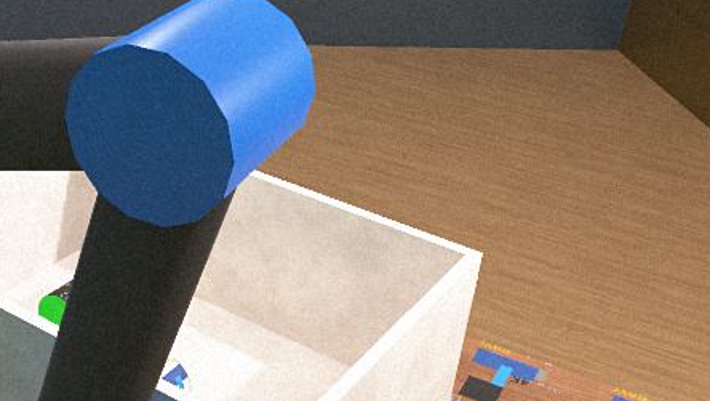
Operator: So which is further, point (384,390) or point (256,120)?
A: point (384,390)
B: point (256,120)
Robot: A
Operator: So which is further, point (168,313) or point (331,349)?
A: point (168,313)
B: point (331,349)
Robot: B
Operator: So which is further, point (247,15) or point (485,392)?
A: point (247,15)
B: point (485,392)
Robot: B
